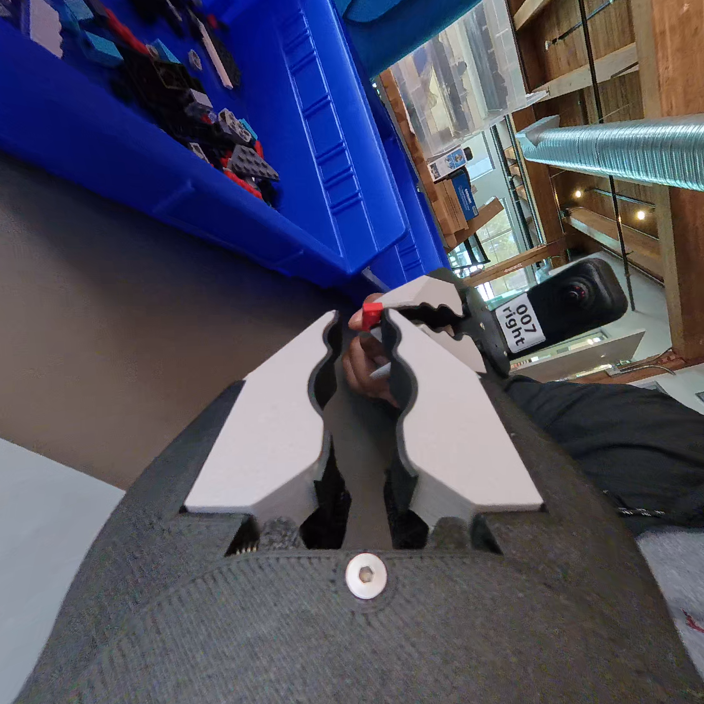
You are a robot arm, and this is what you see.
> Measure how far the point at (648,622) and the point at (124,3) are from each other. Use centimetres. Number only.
34.9
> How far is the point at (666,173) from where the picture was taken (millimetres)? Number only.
2460
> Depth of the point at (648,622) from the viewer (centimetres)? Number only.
4.7
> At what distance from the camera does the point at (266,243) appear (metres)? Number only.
0.184
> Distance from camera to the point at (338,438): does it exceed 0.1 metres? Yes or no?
Yes.
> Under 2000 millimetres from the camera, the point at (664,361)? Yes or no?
No.
